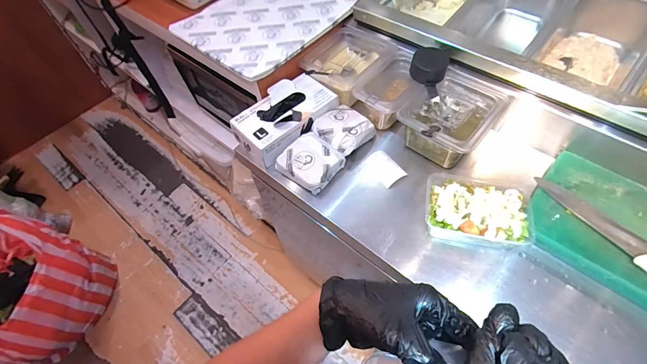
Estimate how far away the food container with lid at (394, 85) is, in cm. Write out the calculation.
Opposite edges: (352, 107), (410, 60)
Actual span ~ 15.9 cm
Span in the image = sqrt((410 - 352)**2 + (107 - 60)**2) = 75 px
Focal length ~ 330 px
Distance from the camera = focal length * actual span / span in the image = 330 * 15.9 / 75 = 70.0 cm
